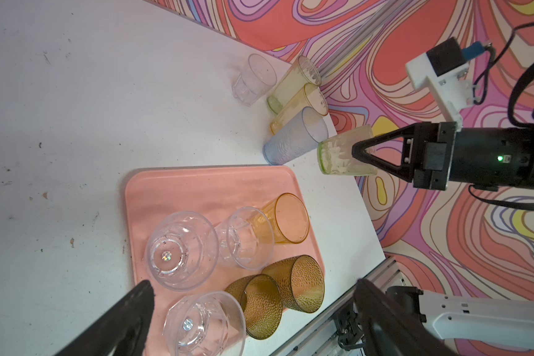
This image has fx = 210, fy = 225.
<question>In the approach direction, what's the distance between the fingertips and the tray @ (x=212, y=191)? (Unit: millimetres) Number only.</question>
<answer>270</answer>
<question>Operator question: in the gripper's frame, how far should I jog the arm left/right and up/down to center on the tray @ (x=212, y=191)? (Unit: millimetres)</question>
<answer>left by 77 / down by 113</answer>
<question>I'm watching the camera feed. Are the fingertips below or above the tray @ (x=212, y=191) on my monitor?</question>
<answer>below</answer>
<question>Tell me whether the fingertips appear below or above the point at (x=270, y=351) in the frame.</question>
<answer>above</answer>
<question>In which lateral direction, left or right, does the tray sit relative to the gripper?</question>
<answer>left</answer>
